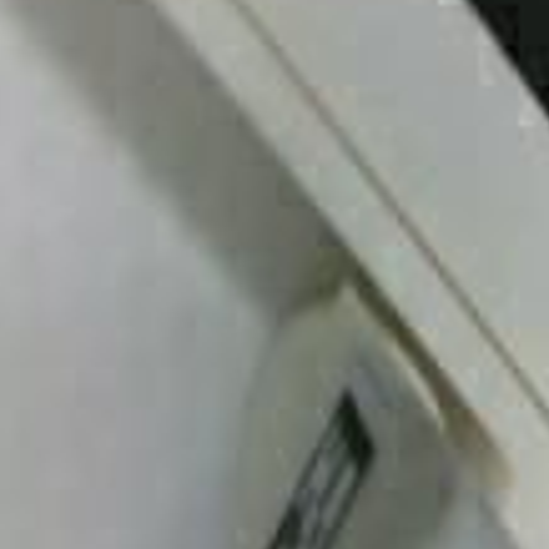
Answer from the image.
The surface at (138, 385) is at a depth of 147 mm.
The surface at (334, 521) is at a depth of 83 mm.
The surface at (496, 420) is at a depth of 123 mm.
